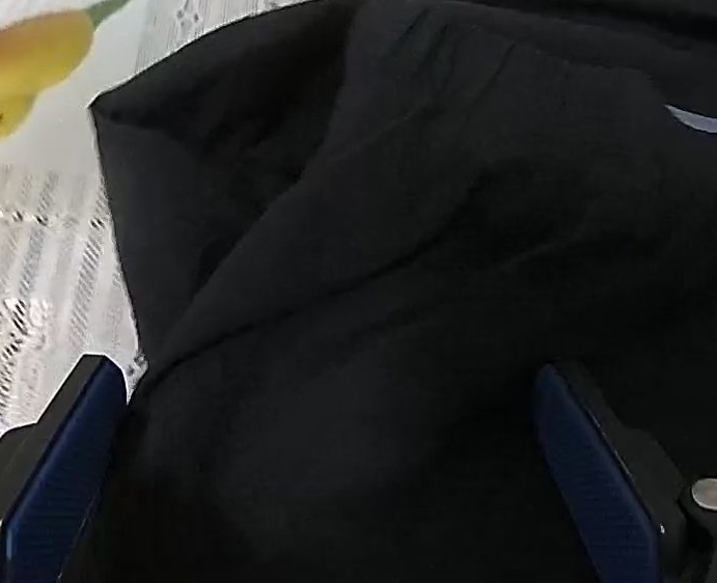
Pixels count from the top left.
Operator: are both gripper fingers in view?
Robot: Yes, both fingers are in view.
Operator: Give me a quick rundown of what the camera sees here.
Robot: A dark piece of fabric, loosely folded and creased, fills most of the view. It lies on a pale patterned covering with a yellow printed shape near the top left corner. Two gripper fingers with blue pads reach in from the lower left and lower right.
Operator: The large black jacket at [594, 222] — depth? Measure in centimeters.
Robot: Around 13.7 centimetres.
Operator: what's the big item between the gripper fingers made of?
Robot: It looks like woven fabric.
